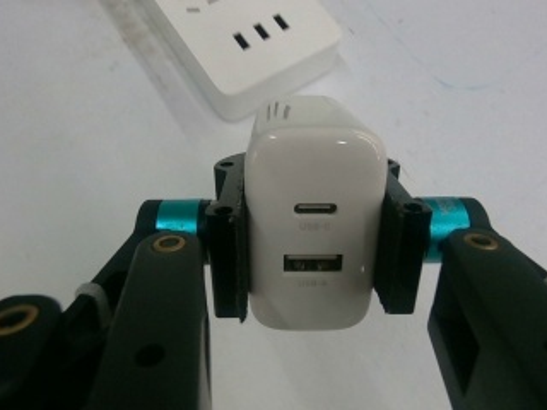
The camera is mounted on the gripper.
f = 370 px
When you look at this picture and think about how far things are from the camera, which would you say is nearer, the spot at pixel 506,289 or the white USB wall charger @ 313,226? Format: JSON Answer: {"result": "spot at pixel 506,289"}
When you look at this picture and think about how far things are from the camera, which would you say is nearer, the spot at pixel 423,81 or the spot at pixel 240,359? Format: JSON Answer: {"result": "spot at pixel 240,359"}
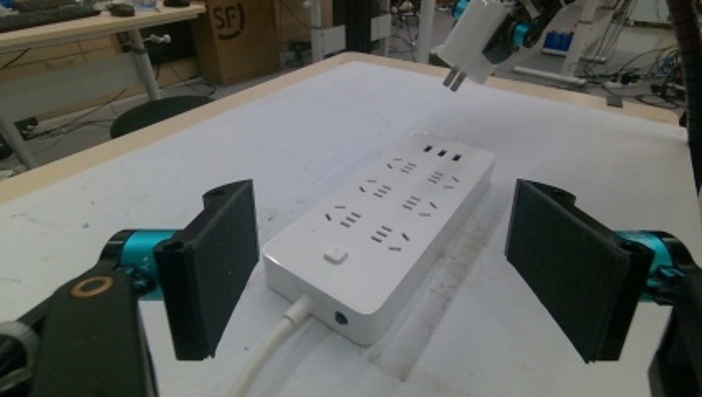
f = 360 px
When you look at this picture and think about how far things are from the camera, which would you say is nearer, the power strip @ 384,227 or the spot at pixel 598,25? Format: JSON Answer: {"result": "power strip @ 384,227"}
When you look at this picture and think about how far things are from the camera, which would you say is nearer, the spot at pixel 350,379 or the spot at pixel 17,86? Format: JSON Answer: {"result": "spot at pixel 350,379"}
